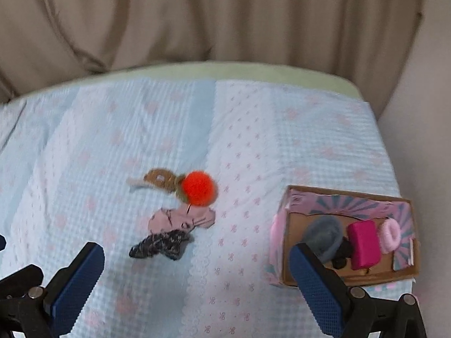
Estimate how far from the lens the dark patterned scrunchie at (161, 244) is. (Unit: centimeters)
40.6 cm.

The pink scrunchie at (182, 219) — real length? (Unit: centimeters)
14.1 cm.

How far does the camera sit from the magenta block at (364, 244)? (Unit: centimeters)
32.3 cm.

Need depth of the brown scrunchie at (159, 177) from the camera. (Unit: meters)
0.482 m.

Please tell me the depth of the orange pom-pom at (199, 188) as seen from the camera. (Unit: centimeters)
45.0 cm.

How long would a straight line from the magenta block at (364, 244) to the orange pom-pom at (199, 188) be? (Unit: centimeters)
36.6 cm.

